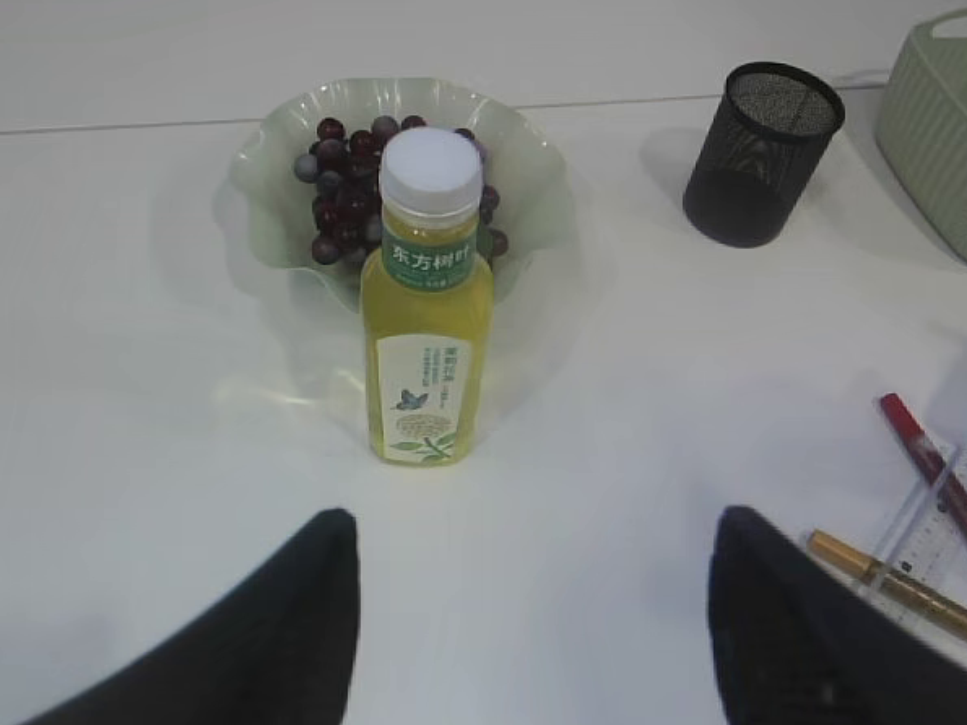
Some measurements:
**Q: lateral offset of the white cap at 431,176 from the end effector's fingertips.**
It's 0.038 metres to the left.

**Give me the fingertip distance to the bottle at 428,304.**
roughly 0.240 metres

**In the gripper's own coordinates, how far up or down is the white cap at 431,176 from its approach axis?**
Move the gripper 0.025 metres up.

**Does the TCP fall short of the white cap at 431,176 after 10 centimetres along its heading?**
Yes

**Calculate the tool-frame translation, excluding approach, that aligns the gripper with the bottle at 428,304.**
Shift 0.045 metres to the left and 0.034 metres down.

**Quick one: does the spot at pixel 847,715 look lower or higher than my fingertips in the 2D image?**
The spot at pixel 847,715 is lower in the 2D image.

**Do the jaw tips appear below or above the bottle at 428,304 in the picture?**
In the picture, the jaw tips are below the bottle at 428,304.

